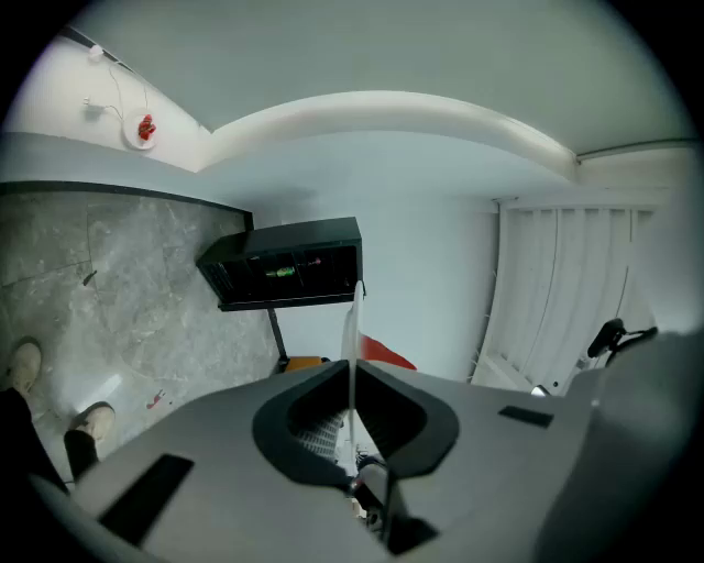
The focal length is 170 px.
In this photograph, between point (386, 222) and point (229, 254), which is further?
point (386, 222)

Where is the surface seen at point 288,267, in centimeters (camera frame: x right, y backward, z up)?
(-44.7, -110.9, 9.2)

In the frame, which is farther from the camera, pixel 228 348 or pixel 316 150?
pixel 228 348

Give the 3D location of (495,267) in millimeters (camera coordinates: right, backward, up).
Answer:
(1587, -1513, 148)

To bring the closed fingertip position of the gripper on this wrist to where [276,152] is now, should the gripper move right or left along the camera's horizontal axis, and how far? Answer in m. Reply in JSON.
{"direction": "left", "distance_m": 0.301}

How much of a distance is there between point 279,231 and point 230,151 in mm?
571

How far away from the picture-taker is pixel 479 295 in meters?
1.599

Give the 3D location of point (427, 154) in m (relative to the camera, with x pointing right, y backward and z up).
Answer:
(0.327, -0.590, 0.558)

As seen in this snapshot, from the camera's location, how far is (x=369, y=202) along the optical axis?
56.24 inches

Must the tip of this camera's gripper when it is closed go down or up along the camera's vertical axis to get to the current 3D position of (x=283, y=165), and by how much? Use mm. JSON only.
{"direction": "up", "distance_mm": 580}

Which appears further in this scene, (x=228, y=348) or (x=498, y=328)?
(x=498, y=328)

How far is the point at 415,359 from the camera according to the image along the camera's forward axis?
181.5cm

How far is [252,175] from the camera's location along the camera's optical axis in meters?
0.663

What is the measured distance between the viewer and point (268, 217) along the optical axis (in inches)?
58.13

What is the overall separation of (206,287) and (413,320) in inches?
73.24

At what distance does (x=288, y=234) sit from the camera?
924 mm

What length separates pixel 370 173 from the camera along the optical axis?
2.719 ft

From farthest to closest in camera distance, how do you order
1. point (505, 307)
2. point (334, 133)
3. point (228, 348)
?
point (505, 307), point (228, 348), point (334, 133)

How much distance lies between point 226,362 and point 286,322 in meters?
0.766

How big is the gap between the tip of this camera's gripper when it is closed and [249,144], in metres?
0.730

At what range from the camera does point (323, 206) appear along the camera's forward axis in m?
1.445

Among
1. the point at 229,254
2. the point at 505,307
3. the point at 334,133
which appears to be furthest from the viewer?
the point at 505,307

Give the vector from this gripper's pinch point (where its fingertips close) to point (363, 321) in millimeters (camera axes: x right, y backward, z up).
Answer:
(102, -1584, -371)

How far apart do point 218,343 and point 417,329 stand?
185.1 centimetres

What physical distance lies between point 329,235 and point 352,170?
37.6 centimetres

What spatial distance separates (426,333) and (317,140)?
1.912 meters

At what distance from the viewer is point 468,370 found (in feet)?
6.111
